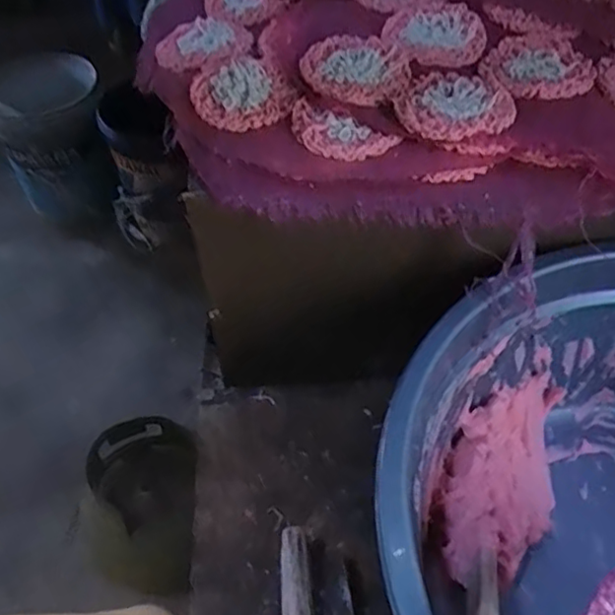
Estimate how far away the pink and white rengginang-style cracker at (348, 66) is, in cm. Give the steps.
Opposite edges: (299, 67), (410, 73)
Physical size ≈ 8.1 cm
Apparent size = √((410 - 299)² + (73 - 67)²) = 111 px
Focal length ≈ 640 px
Depth = focal length · physical size / apparent size = 640 · 8.1 / 111 = 46.7 cm
